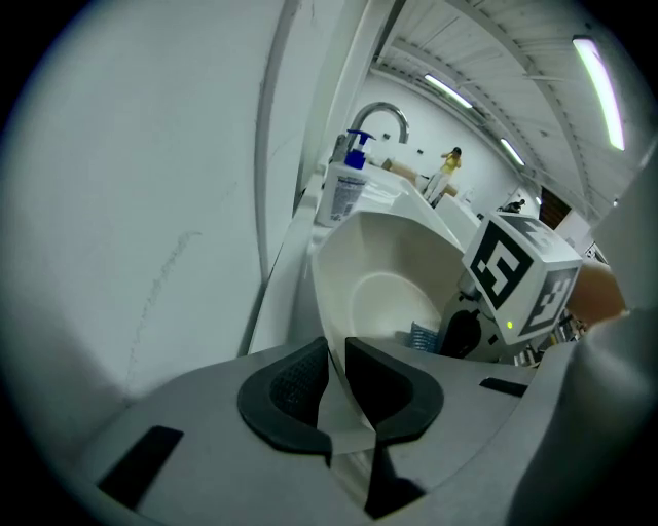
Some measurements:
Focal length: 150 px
Need depth of the scrubber from the camera. In meters, please. Not visible? Then just say "null".
Answer:
0.187 m
